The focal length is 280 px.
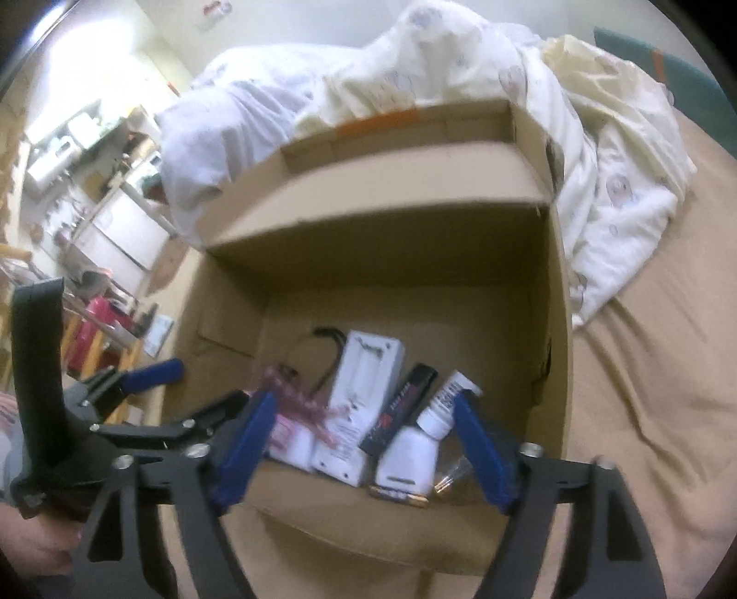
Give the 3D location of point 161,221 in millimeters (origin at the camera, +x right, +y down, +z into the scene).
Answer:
(-1974, -946, 2076)

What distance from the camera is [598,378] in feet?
0.552

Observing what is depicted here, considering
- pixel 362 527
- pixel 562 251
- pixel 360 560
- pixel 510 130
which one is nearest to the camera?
pixel 562 251

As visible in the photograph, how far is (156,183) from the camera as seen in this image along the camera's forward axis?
372 millimetres

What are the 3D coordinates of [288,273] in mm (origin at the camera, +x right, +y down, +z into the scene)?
(-76, -45, 262)

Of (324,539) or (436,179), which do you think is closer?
(324,539)

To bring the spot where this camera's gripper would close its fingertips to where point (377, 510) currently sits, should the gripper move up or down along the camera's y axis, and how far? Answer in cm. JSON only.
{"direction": "down", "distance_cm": 8.7}

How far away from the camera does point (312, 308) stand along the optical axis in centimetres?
28.4

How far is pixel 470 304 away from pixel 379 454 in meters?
0.136

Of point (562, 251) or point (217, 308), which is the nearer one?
point (562, 251)

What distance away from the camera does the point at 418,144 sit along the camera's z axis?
263mm

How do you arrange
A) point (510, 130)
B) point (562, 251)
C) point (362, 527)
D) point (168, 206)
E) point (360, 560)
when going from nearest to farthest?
point (562, 251) < point (362, 527) < point (360, 560) < point (510, 130) < point (168, 206)

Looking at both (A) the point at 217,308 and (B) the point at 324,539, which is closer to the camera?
(B) the point at 324,539

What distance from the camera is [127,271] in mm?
1807

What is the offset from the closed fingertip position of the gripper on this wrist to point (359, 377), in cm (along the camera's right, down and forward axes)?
(-0.8, 0.9, 9.1)

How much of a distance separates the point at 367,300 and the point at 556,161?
0.636 ft

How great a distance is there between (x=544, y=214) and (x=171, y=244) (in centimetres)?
289.4

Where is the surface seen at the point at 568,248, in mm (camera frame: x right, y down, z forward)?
(185, -66, 207)

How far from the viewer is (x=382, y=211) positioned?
15.7 centimetres

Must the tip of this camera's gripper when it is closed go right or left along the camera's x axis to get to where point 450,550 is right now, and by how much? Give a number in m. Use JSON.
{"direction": "right", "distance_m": 0.040}

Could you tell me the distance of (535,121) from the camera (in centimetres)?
13.2

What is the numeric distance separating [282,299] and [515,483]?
0.947ft

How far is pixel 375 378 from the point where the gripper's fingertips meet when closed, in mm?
87

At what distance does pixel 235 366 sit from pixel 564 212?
1.177ft

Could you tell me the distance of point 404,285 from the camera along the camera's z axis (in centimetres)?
24.9

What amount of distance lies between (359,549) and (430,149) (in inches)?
12.90

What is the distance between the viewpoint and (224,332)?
25.8cm
